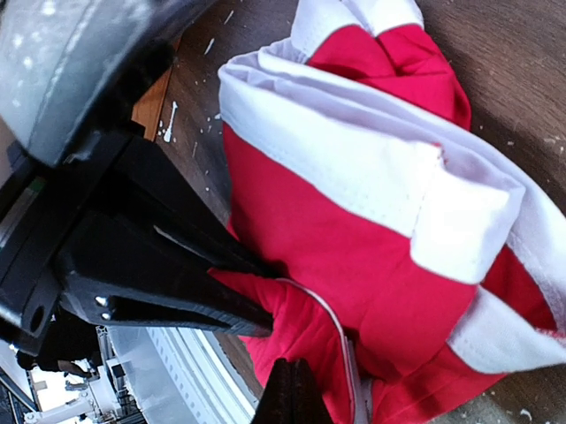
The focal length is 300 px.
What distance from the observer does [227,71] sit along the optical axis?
0.092m

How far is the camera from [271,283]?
10.5cm

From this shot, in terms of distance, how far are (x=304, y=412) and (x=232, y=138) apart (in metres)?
0.087

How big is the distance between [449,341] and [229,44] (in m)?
0.163

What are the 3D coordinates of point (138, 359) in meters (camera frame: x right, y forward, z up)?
(-0.228, 0.383, -0.230)

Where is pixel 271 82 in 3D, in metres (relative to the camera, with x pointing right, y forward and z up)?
(-0.005, 0.082, 0.037)

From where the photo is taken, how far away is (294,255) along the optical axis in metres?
0.097

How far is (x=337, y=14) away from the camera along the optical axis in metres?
0.072

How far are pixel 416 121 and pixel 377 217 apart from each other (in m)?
0.025

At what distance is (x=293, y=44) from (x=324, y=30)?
15 mm

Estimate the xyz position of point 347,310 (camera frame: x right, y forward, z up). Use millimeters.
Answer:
(19, 89, -31)

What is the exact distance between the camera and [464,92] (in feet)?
0.233

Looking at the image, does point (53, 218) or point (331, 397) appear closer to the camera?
point (53, 218)

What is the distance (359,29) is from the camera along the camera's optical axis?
0.070m

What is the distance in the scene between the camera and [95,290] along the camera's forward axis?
0.070 meters

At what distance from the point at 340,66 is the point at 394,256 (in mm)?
53

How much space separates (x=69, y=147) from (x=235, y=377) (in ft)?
0.612

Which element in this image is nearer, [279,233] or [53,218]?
[53,218]

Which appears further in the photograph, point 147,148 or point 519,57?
point 147,148

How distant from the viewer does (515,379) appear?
0.211ft

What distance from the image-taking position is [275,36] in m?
0.120
